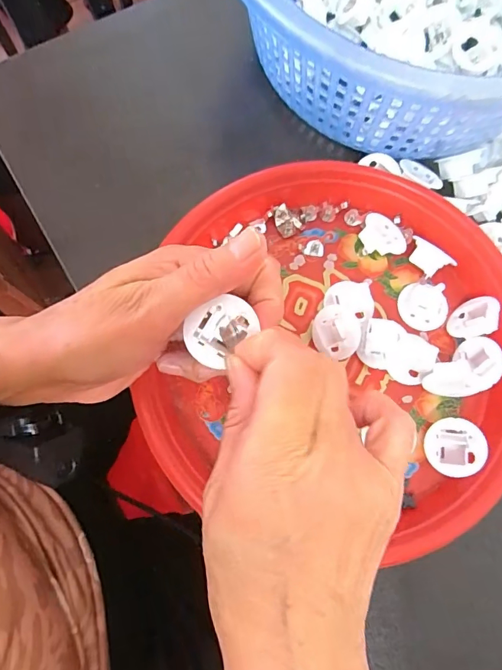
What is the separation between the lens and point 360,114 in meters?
0.273

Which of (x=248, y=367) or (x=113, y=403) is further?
(x=113, y=403)

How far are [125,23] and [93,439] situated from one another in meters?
0.427

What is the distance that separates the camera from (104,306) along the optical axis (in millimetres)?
187

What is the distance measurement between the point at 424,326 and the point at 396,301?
25 millimetres

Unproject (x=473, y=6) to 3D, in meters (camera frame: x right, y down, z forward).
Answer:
(0.159, -0.232, 0.319)

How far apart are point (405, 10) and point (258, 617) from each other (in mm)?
377

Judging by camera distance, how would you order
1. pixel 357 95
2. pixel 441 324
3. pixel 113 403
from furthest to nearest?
pixel 113 403, pixel 441 324, pixel 357 95

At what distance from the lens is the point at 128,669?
411 mm

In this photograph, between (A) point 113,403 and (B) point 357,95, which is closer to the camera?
(B) point 357,95

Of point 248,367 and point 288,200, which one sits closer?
point 248,367

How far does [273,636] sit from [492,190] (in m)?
0.306

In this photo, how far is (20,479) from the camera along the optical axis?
1.101 feet

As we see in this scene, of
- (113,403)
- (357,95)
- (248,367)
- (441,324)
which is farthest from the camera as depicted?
(113,403)

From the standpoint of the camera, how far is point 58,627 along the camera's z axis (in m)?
0.273

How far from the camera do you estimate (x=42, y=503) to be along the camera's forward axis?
33.0 cm

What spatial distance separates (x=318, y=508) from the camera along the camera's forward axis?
0.142 m

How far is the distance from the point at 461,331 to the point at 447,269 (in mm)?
47

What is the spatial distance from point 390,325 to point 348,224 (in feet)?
0.269

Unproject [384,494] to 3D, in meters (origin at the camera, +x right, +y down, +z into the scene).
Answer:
(0.049, 0.058, 0.161)

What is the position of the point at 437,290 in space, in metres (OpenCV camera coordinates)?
(0.121, -0.028, 0.288)

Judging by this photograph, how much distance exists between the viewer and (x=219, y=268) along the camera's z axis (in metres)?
0.183

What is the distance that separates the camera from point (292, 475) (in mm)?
141
